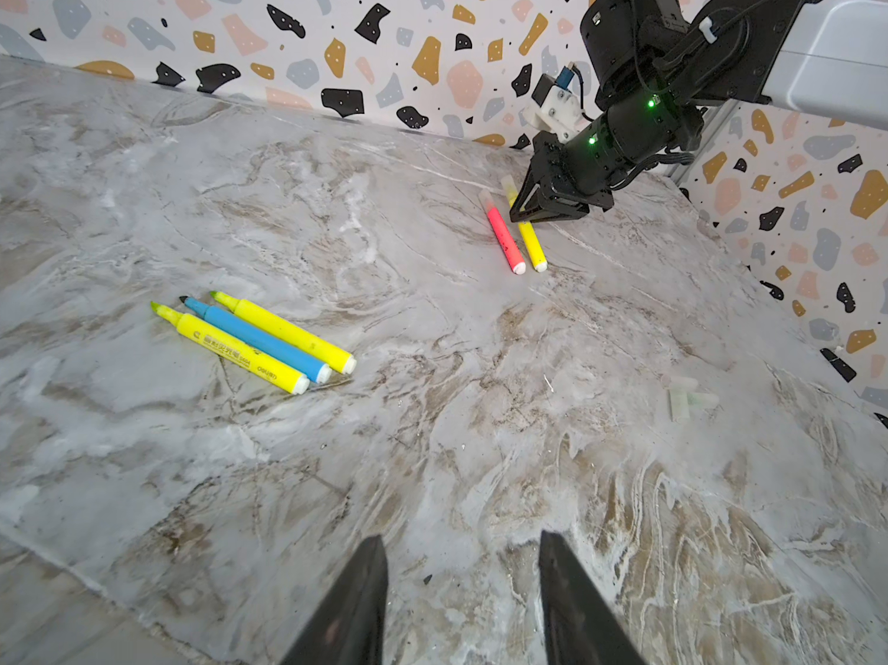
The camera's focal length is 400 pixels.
<question>Would the pink pen located at (506,240) need a longer hook than the yellow pen located at (192,326) to pull it in to the camera?</question>
<answer>yes</answer>
<question>In the camera image, is it false that the pink pen located at (506,240) isn't on the yellow pen located at (192,326)'s right?</question>
<answer>yes</answer>
<question>To narrow the gap between the yellow pen located at (192,326) and the pink pen located at (506,240) by nudging only the pink pen located at (506,240), which side of the pink pen located at (506,240) do you touch, right or left, in the camera's view?</question>
<answer>right</answer>
<question>Adding atmospheric haze in post, where far objects fade toward gray, which of the yellow pen located at (192,326) or the pink pen located at (506,240) would fade more toward gray?</question>
<answer>the pink pen</answer>
